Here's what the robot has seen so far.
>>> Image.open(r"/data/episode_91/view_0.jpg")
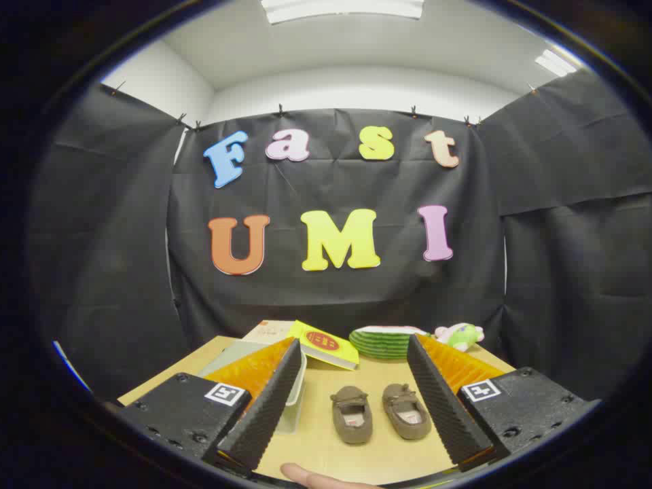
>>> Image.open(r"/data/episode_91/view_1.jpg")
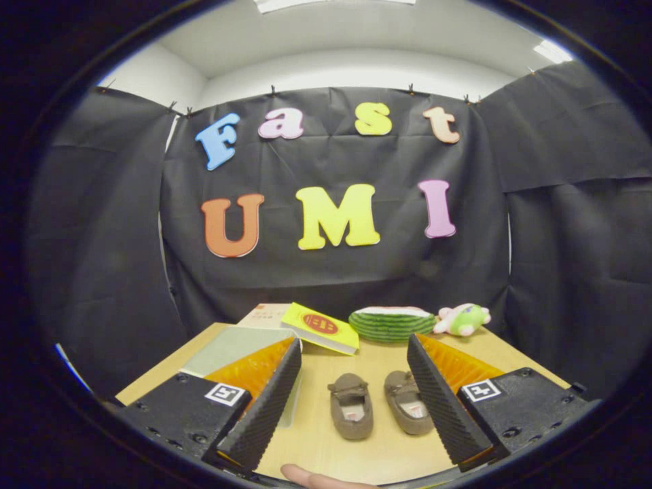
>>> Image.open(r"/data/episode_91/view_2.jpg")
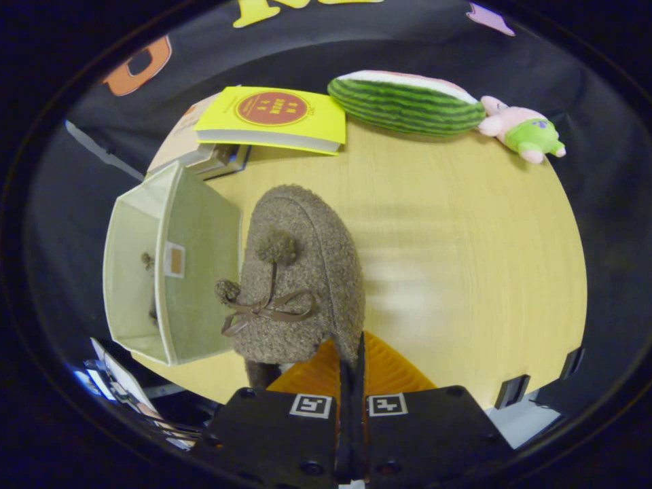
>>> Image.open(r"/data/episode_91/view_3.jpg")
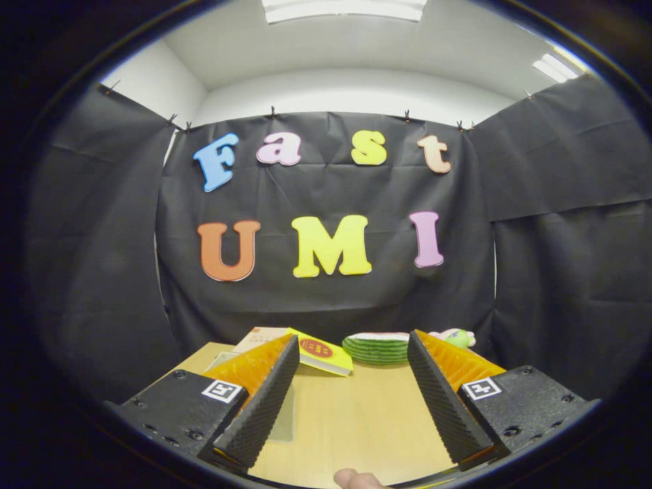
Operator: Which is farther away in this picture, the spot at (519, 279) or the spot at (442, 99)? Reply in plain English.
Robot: That's the spot at (442, 99).
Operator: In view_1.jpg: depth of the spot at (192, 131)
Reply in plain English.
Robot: 94.7 cm, roughly.
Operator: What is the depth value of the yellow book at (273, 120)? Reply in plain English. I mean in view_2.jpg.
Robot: I'd estimate 31.4 cm.
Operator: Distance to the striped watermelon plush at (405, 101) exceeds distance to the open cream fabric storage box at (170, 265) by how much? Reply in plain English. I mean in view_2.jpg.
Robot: About 7.5 cm further away.
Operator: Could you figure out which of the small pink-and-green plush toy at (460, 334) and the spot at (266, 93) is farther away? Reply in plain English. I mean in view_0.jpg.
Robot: The spot at (266, 93), it's more distant.
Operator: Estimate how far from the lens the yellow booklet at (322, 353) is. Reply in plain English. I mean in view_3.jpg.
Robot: 67.5 cm from the camera.
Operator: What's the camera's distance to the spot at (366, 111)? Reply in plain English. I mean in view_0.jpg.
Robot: It's roughly 101.7 cm from the lens.
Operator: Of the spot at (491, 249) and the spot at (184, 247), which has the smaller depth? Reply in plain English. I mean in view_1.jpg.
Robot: the spot at (491, 249)
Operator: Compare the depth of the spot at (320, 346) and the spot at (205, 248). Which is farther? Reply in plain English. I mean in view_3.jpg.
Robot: My answer is the spot at (205, 248).
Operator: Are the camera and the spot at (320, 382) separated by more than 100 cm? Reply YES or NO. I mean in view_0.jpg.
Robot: NO.
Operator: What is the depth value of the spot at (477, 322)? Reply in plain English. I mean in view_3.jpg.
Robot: It's 88.9 cm away.
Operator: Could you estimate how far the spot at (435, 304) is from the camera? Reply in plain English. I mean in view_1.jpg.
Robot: The spot at (435, 304) sits about 90.4 cm away.
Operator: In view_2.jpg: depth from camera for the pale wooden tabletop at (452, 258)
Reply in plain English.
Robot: I'd estimate 28.1 cm.
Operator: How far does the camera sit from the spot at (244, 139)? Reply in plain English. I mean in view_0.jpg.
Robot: 104.2 cm or so.
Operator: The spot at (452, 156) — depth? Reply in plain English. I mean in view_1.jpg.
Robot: Roughly 86.4 cm.
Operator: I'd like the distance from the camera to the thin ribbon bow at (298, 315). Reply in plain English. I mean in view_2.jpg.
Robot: About 10.3 cm.
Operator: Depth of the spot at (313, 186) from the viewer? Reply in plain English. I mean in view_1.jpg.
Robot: 93.8 cm.
